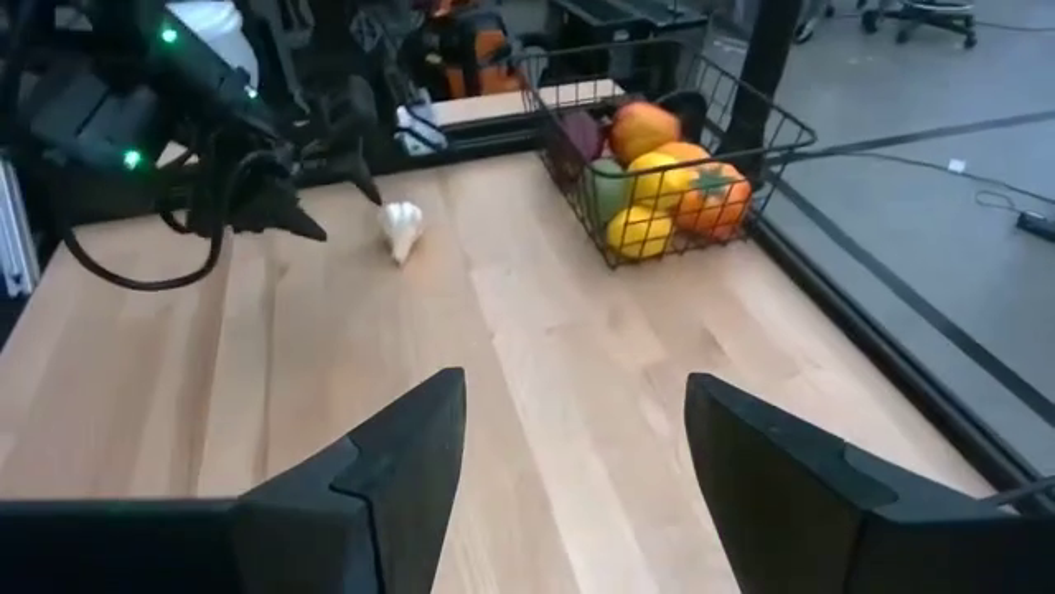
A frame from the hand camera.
A tight bounding box around the lemon located at 638,230 must grow to also include the white garlic bulb located at 401,216. Which side edge has to be pushed outward, the left or right one?
left

Making a two-panel strip of the white garlic bulb located at 401,216 and the lemon located at 638,230 arranged as they are in the photo, which panel goes on the left, the white garlic bulb located at 401,216 or the lemon located at 638,230?
the white garlic bulb

